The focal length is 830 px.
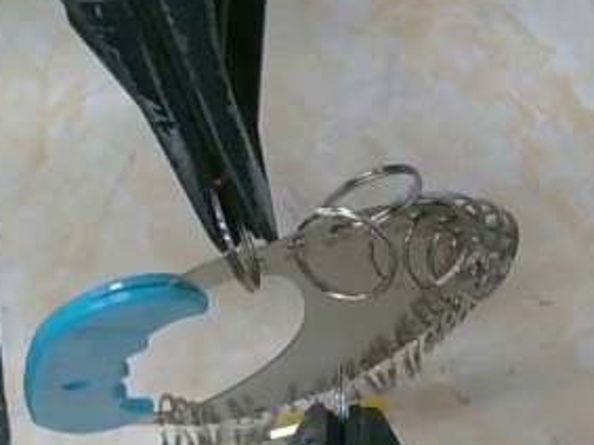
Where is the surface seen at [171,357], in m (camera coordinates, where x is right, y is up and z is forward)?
(-0.053, -0.058, 0.350)

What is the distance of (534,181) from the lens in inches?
14.11

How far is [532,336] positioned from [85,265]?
0.645 feet

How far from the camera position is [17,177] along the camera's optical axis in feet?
1.296

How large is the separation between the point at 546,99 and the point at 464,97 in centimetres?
3.7

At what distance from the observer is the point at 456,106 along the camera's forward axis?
0.378 meters

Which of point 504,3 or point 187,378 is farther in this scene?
point 504,3

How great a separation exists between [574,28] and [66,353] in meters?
0.293

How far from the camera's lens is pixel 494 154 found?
14.41 inches

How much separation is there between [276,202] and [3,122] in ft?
0.456

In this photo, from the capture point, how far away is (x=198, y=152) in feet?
0.549

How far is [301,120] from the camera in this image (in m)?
0.386

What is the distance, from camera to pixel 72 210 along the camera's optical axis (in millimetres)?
384

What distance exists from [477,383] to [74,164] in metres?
0.208

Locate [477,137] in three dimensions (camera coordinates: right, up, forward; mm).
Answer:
(82, 38, 370)

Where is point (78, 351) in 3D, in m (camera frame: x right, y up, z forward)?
(-0.049, -0.030, 0.190)

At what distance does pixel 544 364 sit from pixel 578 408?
22 mm

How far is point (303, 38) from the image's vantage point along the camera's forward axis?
1.321 ft

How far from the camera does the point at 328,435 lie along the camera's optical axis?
0.400ft

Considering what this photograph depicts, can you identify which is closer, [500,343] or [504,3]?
[500,343]
